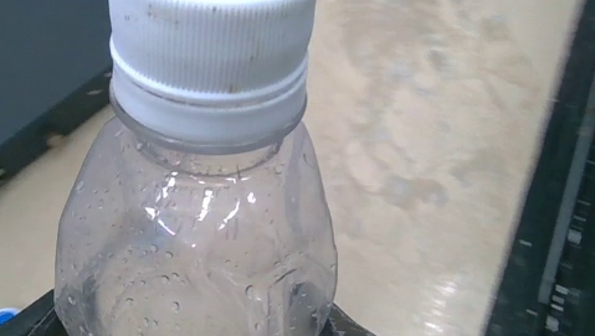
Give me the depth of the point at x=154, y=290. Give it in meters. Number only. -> 0.087
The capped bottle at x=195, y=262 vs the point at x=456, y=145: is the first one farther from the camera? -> No
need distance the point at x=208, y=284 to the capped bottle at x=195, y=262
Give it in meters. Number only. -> 0.005
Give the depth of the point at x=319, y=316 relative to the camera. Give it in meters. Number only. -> 0.109
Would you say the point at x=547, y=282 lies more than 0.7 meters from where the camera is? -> No
